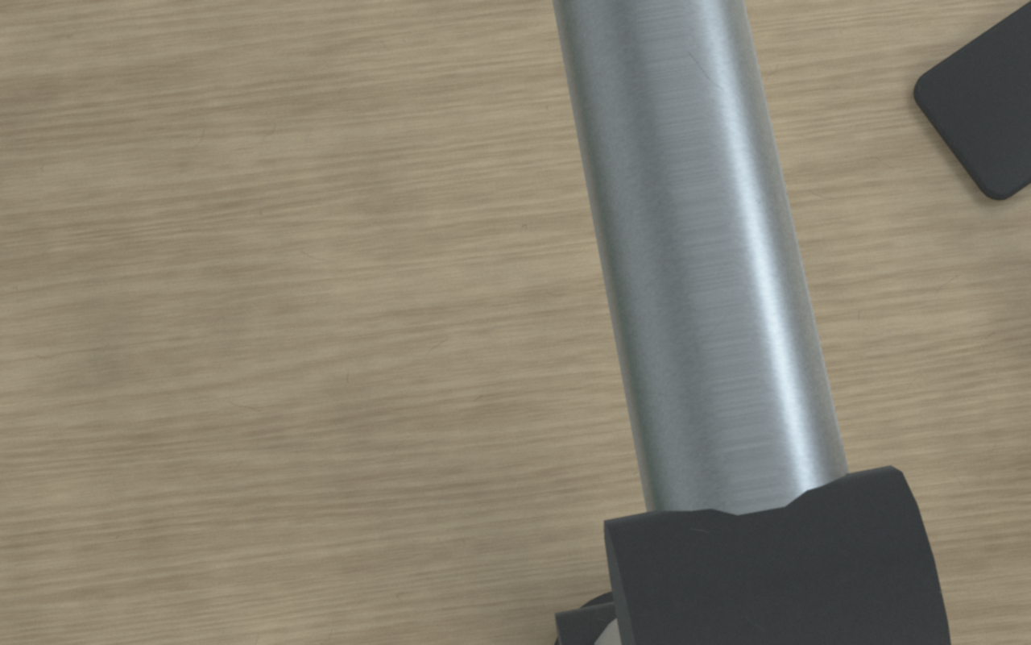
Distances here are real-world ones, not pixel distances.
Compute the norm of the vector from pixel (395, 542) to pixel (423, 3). Just about 26 centimeters.
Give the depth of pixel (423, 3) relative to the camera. Roughly 125 centimeters.
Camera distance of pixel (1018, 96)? About 123 centimeters.
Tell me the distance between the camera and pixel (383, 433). Somewhere near 121 centimeters.
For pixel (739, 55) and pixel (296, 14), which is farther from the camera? I think pixel (296, 14).
